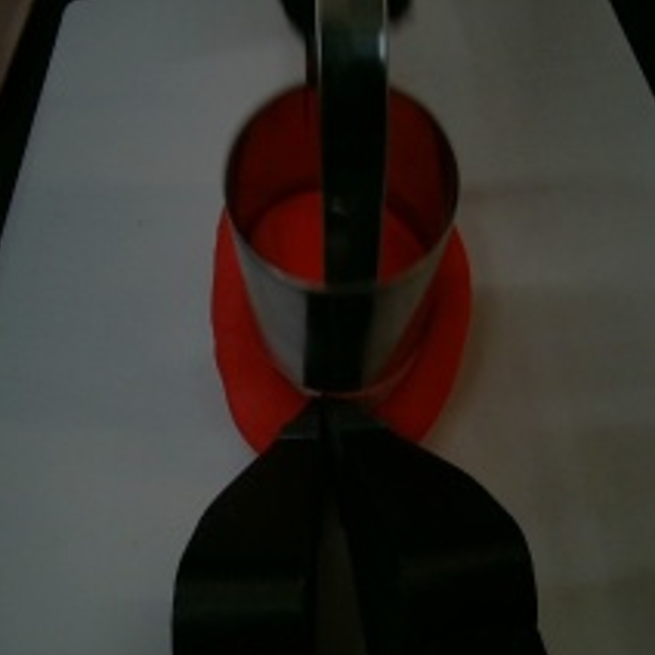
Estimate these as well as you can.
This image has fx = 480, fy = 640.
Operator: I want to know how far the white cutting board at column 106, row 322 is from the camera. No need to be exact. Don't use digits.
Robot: Seven inches.
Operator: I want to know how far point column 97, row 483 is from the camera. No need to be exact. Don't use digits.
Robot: Six inches.
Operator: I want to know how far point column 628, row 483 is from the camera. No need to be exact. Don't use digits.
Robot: Five inches.
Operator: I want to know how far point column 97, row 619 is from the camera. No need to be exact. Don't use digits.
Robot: Five inches.
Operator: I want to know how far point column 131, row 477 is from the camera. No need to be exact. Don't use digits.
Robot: Six inches.
